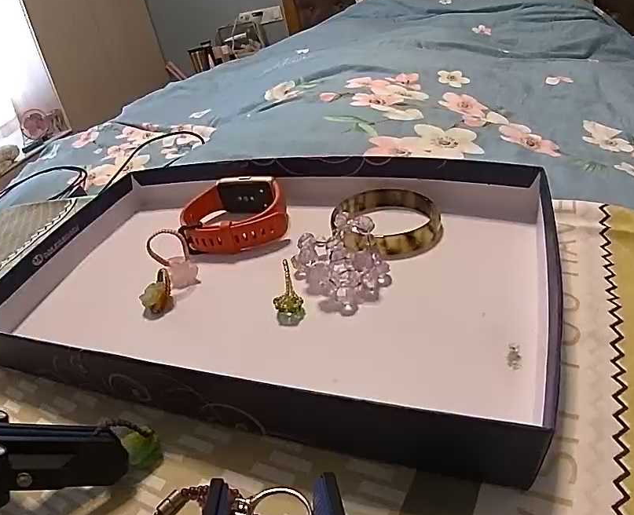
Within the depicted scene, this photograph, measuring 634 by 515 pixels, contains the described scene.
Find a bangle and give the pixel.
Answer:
(387,222)

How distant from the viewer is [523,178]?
26.3cm

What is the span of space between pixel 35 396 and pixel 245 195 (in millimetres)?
179

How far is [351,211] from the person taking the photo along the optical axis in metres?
0.295

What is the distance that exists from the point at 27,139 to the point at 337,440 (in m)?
2.740

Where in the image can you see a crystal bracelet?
(345, 275)

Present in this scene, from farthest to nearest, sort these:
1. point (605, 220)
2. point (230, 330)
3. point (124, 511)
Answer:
point (605, 220), point (230, 330), point (124, 511)

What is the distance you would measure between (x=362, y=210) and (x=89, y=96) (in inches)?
101.63

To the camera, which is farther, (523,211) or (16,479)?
(523,211)

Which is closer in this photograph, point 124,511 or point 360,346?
point 124,511

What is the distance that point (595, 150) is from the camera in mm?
588

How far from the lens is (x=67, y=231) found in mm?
309

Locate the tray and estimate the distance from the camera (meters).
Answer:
(266, 403), 0.152 meters

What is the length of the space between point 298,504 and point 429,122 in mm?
553

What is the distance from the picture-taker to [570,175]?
485mm

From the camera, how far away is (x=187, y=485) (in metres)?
0.152

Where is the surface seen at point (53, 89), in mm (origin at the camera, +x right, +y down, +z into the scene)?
(-1323, -969, 2171)

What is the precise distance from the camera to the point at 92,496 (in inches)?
5.95

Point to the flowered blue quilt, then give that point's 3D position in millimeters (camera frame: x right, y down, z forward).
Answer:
(462, 82), at (268, -336, 831)

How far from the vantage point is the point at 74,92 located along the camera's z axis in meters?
2.282

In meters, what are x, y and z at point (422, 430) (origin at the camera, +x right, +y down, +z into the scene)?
(0.032, 0.049, 0.132)

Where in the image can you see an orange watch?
(238, 217)
